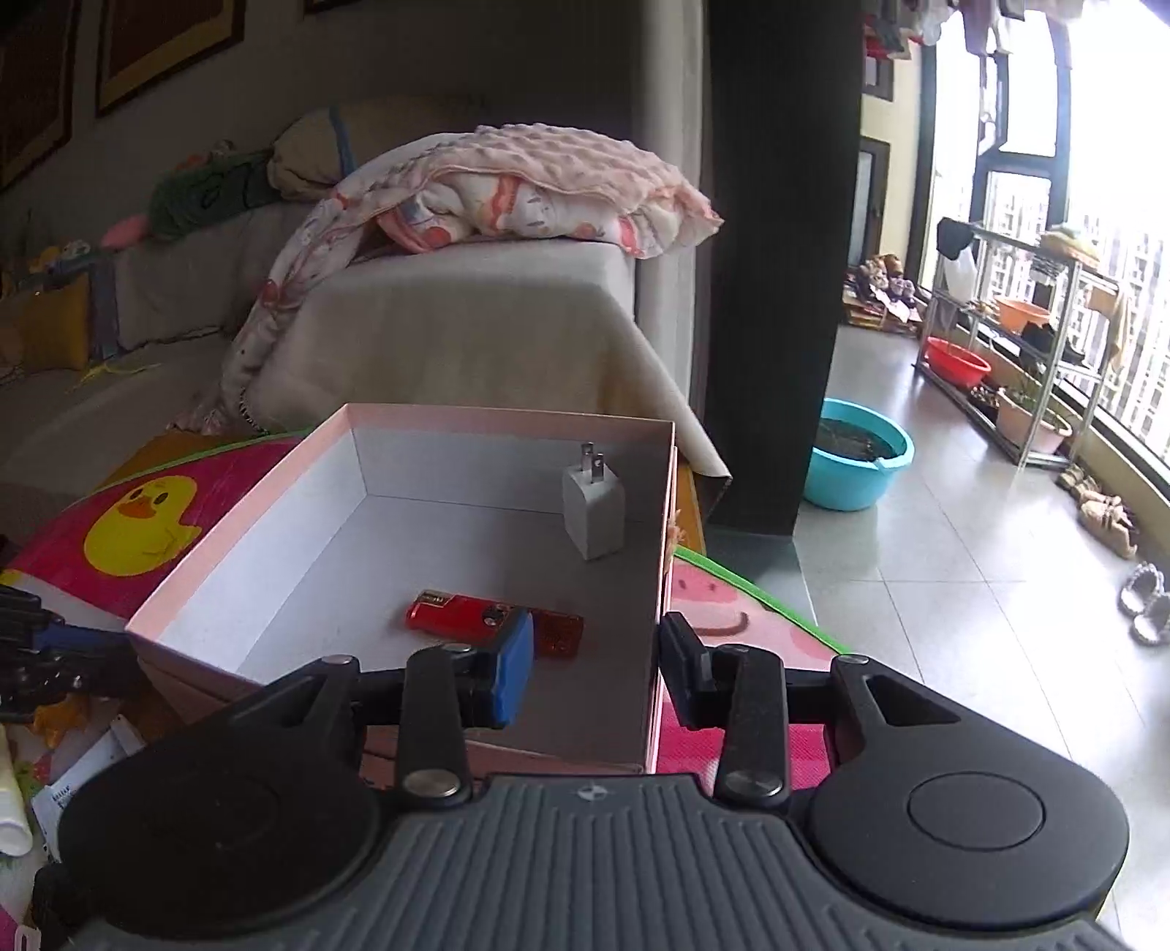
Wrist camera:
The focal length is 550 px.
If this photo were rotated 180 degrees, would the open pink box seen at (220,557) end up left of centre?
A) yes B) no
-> B
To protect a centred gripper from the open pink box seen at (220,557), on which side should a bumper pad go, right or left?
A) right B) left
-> B
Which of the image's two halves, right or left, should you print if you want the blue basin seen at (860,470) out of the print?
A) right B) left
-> B
